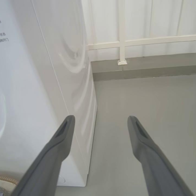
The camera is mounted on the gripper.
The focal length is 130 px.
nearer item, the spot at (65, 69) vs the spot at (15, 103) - The spot at (15, 103).
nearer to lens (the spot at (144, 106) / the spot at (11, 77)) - The spot at (11, 77).
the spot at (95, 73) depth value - 1043 millimeters.
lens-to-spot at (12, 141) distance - 286 millimeters.
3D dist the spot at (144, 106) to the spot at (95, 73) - 472 millimeters.
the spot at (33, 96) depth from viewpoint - 213 millimeters.
